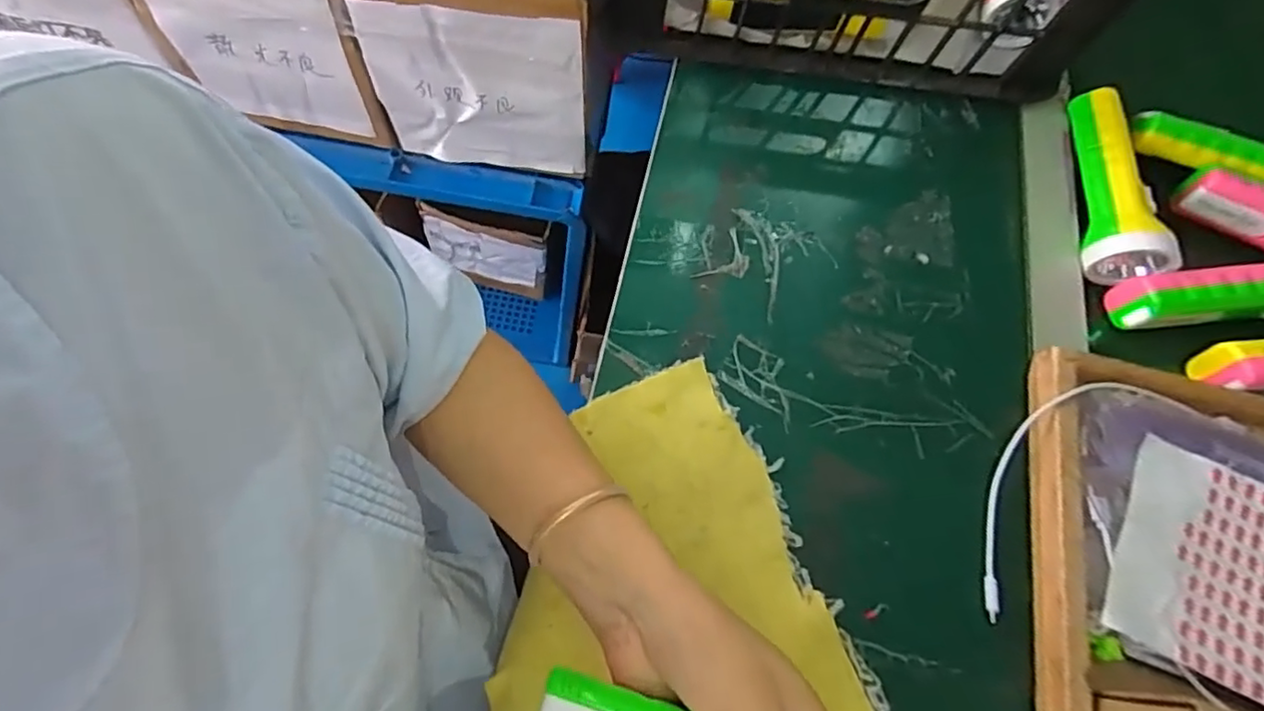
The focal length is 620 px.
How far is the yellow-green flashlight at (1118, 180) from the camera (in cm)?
47.8
